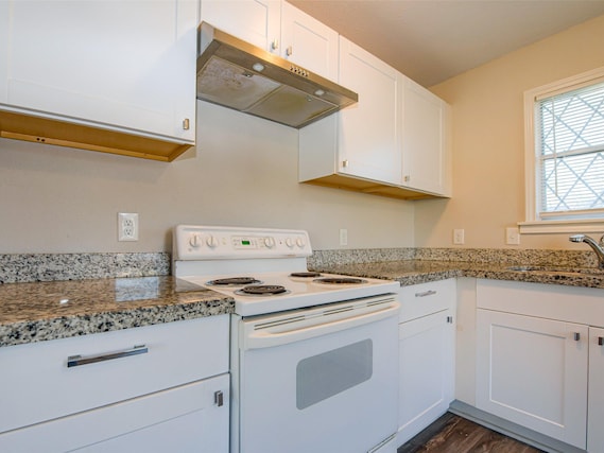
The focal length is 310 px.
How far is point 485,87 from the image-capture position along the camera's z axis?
92.6 inches

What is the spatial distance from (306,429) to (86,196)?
119cm

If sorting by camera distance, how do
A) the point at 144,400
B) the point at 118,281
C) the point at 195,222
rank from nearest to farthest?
the point at 144,400, the point at 118,281, the point at 195,222

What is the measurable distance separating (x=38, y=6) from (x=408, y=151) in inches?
75.9

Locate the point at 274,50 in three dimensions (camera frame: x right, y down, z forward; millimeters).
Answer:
(-122, -765, 1337)

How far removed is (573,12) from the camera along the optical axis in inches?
72.9

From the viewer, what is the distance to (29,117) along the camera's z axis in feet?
3.01

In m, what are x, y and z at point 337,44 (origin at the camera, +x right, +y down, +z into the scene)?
(0.18, -0.95, 1.62)

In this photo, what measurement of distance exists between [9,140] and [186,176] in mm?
636

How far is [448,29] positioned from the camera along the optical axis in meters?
1.94

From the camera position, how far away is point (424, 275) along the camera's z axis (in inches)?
62.7

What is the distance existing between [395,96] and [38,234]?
2.00 m

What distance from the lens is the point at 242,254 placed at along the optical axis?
1455mm

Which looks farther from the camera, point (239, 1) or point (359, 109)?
point (359, 109)

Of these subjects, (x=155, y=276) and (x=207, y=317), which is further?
(x=155, y=276)

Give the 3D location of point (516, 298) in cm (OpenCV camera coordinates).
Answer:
(110, 37, 165)

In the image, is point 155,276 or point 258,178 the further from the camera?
point 258,178

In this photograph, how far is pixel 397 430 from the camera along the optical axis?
139 cm

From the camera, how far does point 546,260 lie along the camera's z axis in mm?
2013

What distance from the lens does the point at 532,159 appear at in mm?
2121

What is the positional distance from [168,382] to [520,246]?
7.42ft

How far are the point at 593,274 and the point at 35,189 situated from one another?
8.70 ft

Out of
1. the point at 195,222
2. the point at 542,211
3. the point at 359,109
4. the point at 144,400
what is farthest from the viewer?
the point at 542,211
